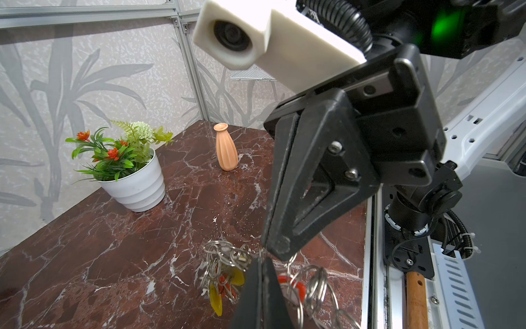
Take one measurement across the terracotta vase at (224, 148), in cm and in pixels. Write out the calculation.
Actual span: about 13.2 cm
Edge pixels: (219, 123), (230, 170)
Apparent span = sqrt((230 - 219)^2 + (170 - 123)^2) = 48 px
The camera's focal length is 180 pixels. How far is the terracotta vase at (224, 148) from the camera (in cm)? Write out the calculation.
Depth = focal length * actual span / apparent span = 180 * 13.2 / 48 = 49.5 cm
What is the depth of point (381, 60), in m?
0.090
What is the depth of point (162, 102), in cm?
70.6
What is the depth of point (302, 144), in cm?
10.1
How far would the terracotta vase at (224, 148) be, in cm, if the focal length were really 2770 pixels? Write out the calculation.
Depth = focal length * actual span / apparent span = 2770 * 13.2 / 48 = 761.8 cm
